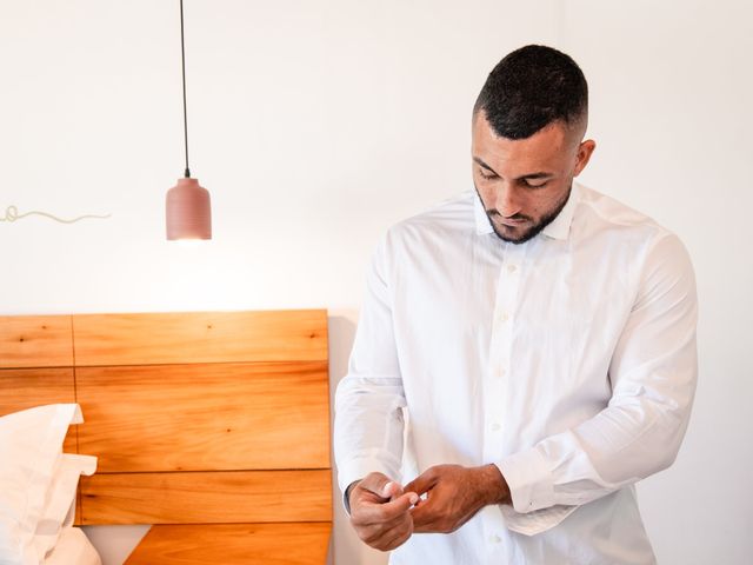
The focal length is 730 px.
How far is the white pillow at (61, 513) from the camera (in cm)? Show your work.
Edge pixels: (67, 453), (66, 564)
True size ≈ 29.1 cm
Size in the image = √((67 − 66)² + (564 − 453)²) = 111 px
Depth = focal length × true size / size in the image = 730 × 29.1 / 111 = 191.4 cm
